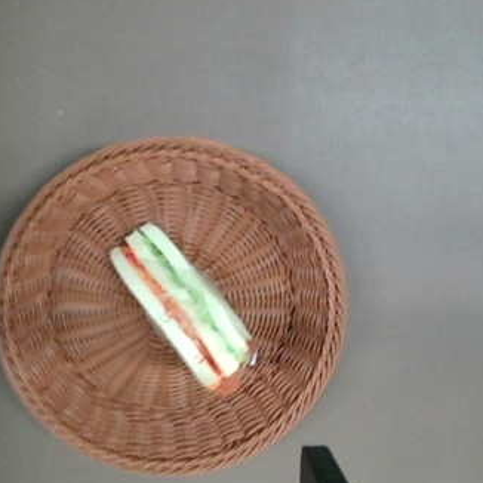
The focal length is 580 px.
1. Would the basket seen at column 62, row 390 take up more room on the table than the sandwich seen at column 181, row 307?
Options: no | yes
yes
2. Suppose the length of the sandwich seen at column 181, row 307 minus the length of the basket seen at column 62, row 390 came out below zero. Must something have gone wrong?
Options: no | yes
no
